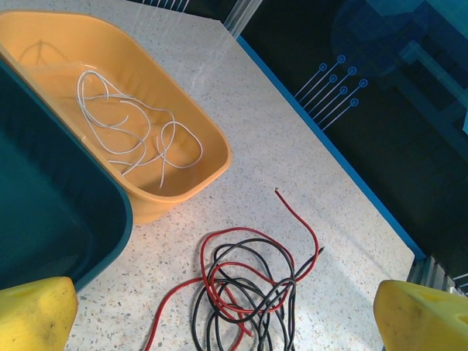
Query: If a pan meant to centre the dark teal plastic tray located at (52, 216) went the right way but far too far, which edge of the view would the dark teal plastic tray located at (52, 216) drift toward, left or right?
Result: right
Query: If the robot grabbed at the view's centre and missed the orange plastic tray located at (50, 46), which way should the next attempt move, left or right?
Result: left
